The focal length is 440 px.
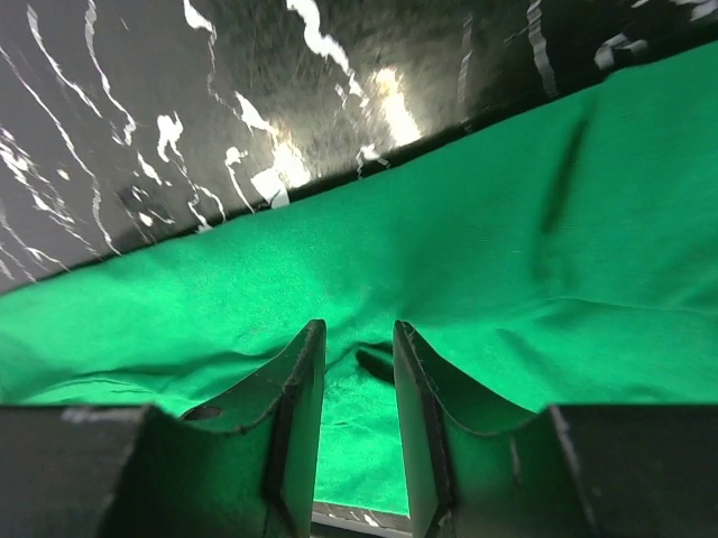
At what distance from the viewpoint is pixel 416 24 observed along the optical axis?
0.382 feet

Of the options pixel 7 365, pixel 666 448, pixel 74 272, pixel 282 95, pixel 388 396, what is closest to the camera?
pixel 666 448

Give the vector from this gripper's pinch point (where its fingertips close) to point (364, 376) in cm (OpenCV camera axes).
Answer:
(0.2, 2.6, 4.5)

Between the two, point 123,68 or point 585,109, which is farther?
point 123,68

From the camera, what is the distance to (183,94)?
15.9cm

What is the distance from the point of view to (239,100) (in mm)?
151

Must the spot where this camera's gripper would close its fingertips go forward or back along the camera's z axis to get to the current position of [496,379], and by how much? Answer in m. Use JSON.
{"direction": "forward", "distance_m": 0.020}

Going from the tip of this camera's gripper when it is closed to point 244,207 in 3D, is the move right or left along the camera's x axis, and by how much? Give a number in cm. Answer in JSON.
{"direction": "left", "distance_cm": 4.7}

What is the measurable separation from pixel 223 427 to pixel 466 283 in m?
0.099

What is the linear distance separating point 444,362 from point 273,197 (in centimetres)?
9.9

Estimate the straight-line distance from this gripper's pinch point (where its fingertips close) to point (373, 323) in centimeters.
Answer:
2.8

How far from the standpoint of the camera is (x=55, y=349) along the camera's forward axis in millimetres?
338

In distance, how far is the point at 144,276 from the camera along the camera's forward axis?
0.222 m

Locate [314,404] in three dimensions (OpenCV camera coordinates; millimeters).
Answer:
(-13, 34, 114)

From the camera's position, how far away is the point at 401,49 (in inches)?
4.80

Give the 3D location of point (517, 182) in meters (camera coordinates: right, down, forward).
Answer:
(0.043, -0.025, 0.121)

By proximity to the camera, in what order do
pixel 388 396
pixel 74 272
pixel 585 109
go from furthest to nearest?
pixel 74 272 > pixel 388 396 > pixel 585 109

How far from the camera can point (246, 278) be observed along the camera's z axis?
0.191 metres

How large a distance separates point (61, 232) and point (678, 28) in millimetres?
283

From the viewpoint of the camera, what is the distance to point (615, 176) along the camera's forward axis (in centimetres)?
11.0

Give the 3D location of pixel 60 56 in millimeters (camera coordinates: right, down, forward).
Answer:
(-119, -85, 170)

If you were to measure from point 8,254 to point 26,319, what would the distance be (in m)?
0.065

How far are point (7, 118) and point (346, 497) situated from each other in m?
0.277

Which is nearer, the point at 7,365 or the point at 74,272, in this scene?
the point at 74,272

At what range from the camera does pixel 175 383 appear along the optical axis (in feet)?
0.880

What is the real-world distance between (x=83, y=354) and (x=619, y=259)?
1.151 feet

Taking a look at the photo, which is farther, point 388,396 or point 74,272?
point 74,272
